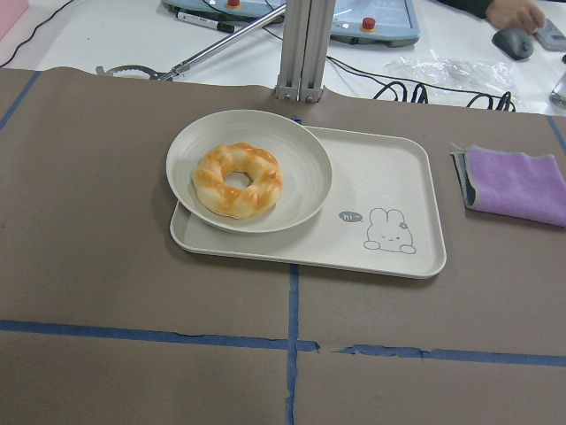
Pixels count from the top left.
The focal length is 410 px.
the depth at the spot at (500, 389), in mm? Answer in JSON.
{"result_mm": 381}
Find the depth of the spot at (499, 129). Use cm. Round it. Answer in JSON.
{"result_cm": 63}
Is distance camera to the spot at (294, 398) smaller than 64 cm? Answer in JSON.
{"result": true}
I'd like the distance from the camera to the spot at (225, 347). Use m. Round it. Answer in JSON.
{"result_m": 0.39}
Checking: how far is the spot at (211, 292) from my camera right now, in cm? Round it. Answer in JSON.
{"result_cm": 42}
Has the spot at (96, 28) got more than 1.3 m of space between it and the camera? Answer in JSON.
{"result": false}
